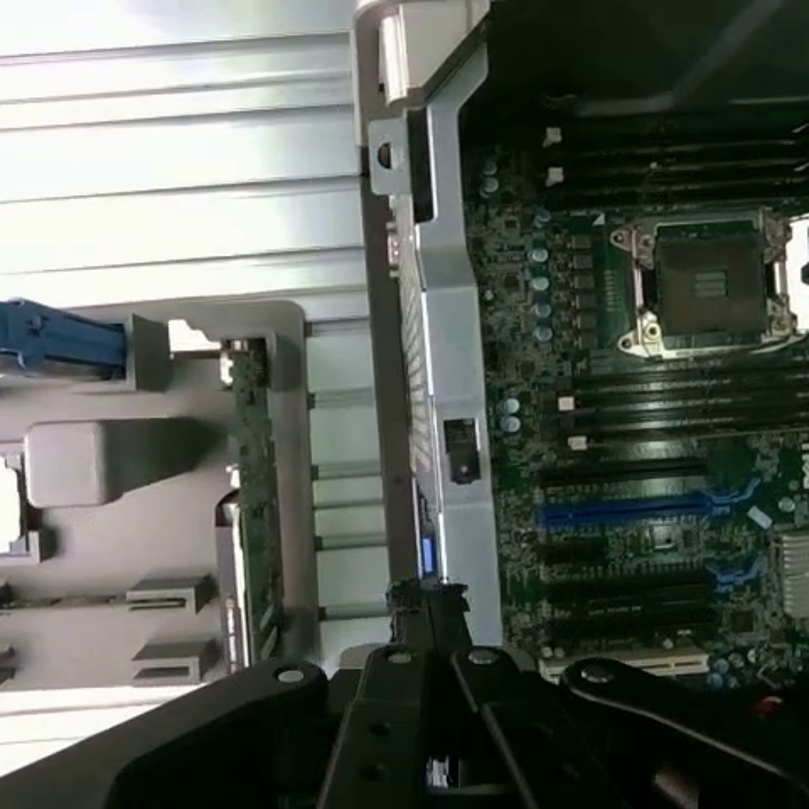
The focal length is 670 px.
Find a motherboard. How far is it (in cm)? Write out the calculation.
Pixel: (713, 455)
Opposite edges: (696, 115), (696, 676)
Span in the image = 676 - 115 = 561 px
Real span ≈ 29.4 cm
Depth = focal length * real span / span in the image = 670 * 29.4 / 561 = 35.1 cm
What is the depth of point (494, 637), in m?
0.200
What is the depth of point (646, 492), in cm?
35.1
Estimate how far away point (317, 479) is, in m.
0.369
